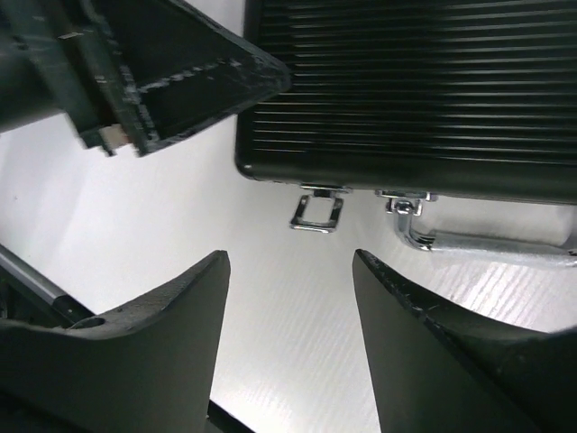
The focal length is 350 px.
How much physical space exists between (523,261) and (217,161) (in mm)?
214

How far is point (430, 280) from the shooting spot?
0.750ft

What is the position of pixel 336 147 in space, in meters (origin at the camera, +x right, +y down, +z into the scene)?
(0.023, -0.037, 0.181)

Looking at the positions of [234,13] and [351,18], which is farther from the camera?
[234,13]

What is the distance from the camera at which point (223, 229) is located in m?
0.270

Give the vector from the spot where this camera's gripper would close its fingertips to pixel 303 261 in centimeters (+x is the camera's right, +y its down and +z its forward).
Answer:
(0.9, 1.4, 10.3)

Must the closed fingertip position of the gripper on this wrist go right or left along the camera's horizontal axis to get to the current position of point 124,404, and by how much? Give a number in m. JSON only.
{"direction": "left", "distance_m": 0.029}

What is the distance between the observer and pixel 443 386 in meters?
0.062

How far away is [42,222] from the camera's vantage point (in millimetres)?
324

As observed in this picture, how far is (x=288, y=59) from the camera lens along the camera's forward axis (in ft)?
0.615

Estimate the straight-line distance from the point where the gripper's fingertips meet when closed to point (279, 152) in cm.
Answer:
6.6

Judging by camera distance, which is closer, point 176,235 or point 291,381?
point 291,381

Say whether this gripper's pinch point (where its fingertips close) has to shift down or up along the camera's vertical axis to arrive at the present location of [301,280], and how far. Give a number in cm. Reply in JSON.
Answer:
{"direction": "down", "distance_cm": 2.7}

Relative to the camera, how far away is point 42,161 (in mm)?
321

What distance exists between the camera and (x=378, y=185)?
18.1cm

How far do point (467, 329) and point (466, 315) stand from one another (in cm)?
1.3

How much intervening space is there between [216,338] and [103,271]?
22.6 centimetres

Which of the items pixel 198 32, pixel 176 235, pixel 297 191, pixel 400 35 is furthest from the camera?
pixel 176 235

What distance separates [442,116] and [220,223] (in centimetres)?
17.1

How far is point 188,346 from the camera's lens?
0.093 m

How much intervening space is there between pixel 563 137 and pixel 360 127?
0.089 m

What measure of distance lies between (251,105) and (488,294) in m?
0.183

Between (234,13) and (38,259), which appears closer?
(234,13)

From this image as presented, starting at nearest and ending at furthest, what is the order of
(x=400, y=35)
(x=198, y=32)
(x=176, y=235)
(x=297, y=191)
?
(x=198, y=32) → (x=400, y=35) → (x=297, y=191) → (x=176, y=235)

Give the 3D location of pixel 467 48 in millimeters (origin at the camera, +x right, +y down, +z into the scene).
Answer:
(82, -80, 163)

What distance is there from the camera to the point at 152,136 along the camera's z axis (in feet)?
0.475

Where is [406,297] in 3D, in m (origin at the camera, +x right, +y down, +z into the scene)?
(0.030, 0.021, 0.093)
